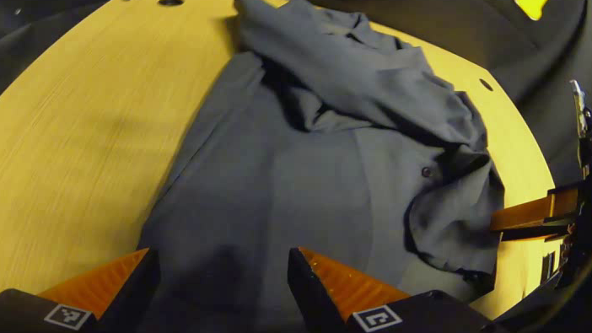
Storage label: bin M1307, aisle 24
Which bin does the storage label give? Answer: Bin M1307
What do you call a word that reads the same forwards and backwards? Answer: A palindrome
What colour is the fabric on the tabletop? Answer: The fabric is dark grey.
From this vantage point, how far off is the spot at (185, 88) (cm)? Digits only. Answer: 28.3
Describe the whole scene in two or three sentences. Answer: A dark garment lies partly folded on a light wooden table with a curved edge. Two gripper fingers with orange parts and black-and-white square markers reach in from the bottom, and another device with orange parts is at the right edge. The area beyond the table is mostly dark.
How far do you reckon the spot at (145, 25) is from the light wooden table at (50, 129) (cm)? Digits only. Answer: 28.1
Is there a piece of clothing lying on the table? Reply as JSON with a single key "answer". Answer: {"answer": "yes"}
